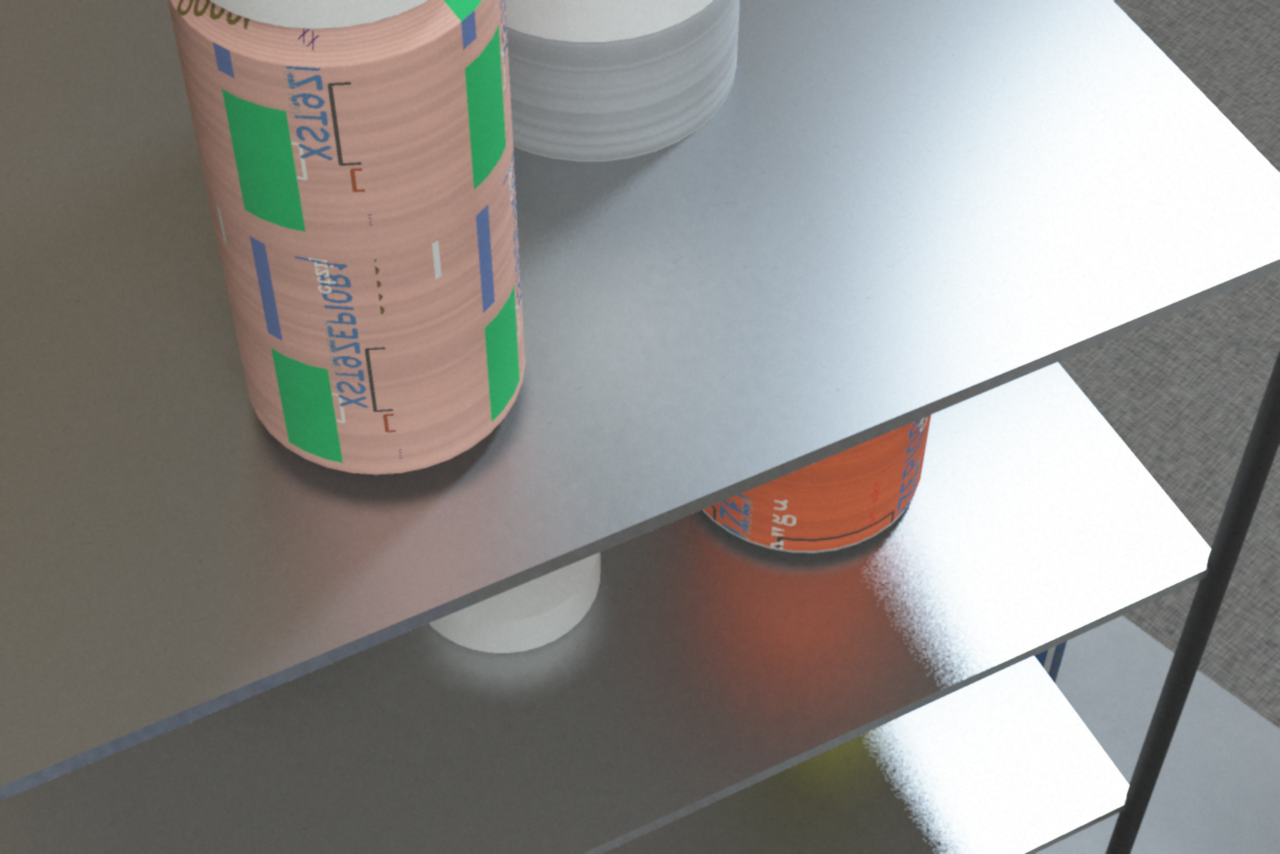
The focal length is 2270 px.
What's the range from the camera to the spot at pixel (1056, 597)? roughly 66.0 cm
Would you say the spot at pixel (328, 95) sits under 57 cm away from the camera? yes
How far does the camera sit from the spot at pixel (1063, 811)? roughly 77.4 cm
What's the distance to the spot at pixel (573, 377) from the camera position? roughly 52.9 cm
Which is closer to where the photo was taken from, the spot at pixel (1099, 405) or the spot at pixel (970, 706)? the spot at pixel (970, 706)
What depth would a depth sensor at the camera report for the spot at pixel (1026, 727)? roughly 79.5 cm
